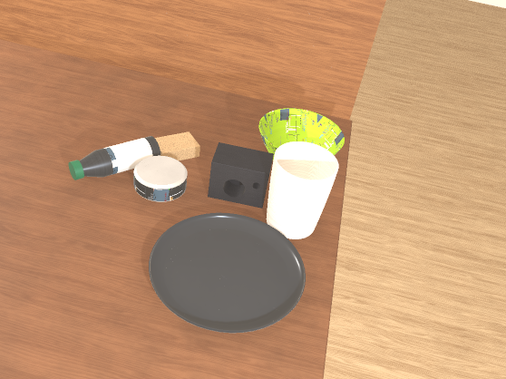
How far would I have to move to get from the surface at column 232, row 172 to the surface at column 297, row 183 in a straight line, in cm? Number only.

13.0

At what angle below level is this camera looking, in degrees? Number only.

39

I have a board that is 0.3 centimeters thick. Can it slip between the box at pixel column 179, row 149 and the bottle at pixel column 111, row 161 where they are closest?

yes

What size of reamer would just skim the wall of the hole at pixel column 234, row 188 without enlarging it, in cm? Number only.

3.6

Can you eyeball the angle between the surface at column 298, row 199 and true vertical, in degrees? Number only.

3

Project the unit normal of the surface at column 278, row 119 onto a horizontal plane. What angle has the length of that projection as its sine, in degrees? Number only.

64

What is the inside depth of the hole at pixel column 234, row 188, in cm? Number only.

3.3

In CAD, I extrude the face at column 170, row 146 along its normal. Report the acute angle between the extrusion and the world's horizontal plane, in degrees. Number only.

89

